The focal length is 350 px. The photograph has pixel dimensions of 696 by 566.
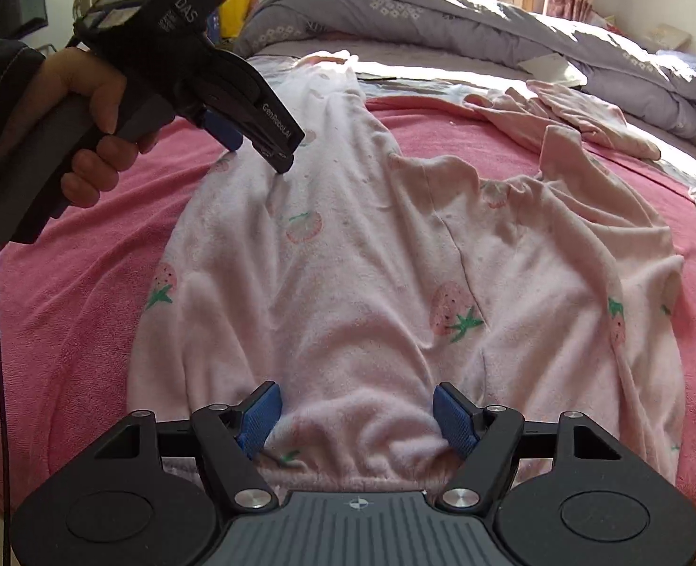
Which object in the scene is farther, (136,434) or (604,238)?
(604,238)

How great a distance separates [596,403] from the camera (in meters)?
0.129

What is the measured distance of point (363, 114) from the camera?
34.8cm

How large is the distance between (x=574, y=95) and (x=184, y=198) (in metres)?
0.653

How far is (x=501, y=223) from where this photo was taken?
0.223 meters

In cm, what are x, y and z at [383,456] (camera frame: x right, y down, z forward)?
(1.3, 6.6, 12.3)

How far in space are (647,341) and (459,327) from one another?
0.127m

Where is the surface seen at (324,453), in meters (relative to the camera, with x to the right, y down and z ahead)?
(-0.009, 0.065, 0.124)

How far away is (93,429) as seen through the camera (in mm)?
124

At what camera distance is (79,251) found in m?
0.208

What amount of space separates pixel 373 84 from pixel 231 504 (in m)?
0.590

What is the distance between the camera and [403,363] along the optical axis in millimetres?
153

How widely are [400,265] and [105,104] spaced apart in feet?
0.566

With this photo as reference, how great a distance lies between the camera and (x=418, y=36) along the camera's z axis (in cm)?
77.1

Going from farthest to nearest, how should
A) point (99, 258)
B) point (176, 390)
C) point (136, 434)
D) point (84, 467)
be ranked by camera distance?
point (99, 258)
point (176, 390)
point (136, 434)
point (84, 467)

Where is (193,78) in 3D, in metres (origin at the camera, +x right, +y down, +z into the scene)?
(-0.072, -0.096, 0.133)

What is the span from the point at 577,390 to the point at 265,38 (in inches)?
40.63

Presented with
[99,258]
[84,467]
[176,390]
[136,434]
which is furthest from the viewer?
[99,258]

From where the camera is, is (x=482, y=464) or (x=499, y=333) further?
(x=499, y=333)

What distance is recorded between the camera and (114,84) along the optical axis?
110 mm

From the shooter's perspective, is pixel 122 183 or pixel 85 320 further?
pixel 122 183

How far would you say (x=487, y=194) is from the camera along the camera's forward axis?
23.7 centimetres

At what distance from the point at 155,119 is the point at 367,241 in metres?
0.138
